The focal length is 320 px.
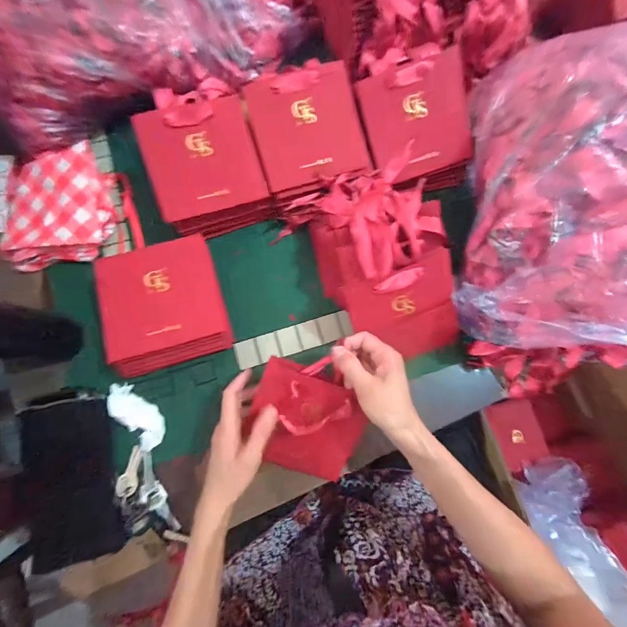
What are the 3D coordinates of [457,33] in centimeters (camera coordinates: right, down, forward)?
(21.9, -42.6, 49.2)

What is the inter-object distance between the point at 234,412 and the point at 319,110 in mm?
404

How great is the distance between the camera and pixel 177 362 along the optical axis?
43.6 cm

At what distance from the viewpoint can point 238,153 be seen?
43.1 cm

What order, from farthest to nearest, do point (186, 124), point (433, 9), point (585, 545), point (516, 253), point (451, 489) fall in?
point (585, 545), point (433, 9), point (186, 124), point (516, 253), point (451, 489)

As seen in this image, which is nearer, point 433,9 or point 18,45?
point 18,45

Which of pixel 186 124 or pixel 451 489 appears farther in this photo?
pixel 186 124

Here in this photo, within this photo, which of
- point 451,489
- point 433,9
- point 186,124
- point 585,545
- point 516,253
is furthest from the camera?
point 585,545

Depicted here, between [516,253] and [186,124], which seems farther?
[186,124]

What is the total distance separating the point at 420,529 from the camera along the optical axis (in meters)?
0.456

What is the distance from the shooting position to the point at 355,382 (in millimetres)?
348

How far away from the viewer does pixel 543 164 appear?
1.209ft

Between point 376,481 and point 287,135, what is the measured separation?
1.782 feet

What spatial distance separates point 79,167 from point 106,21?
0.183 metres

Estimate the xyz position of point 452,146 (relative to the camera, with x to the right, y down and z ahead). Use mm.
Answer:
(193, -232, 448)

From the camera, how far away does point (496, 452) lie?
524 mm

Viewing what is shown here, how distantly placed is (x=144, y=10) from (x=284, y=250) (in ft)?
1.197

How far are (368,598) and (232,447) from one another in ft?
0.773

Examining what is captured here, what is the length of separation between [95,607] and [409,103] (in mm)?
1265

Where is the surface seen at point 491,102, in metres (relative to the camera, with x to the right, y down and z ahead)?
(0.245, -0.291, 0.444)

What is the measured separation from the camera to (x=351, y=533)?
0.459 metres

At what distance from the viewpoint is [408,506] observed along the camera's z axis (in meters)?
0.486

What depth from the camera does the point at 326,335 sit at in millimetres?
470
